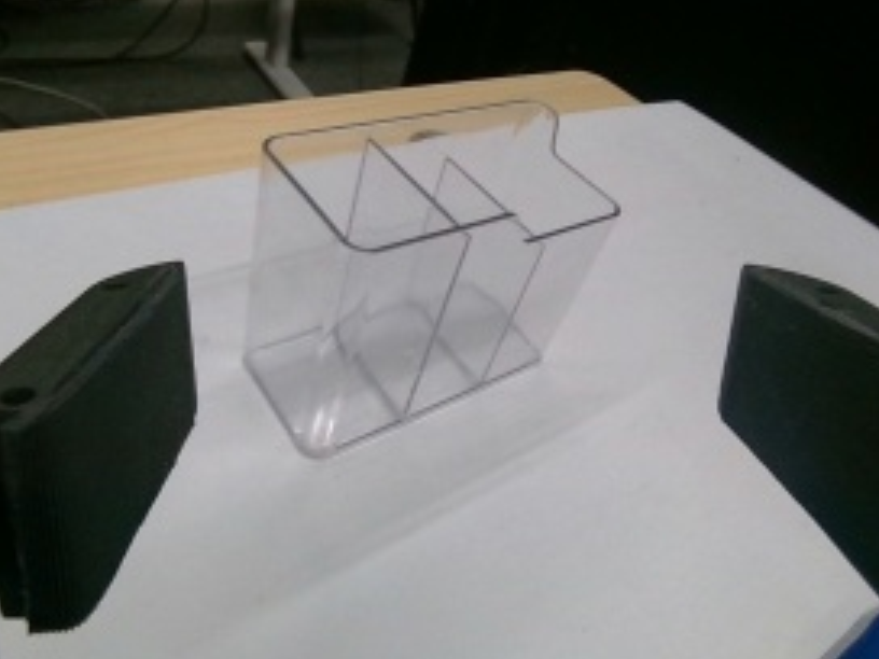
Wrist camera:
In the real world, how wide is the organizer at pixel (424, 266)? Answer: I'd say 14.4 centimeters.
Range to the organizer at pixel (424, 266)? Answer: It's roughly 21.0 centimeters from the lens.
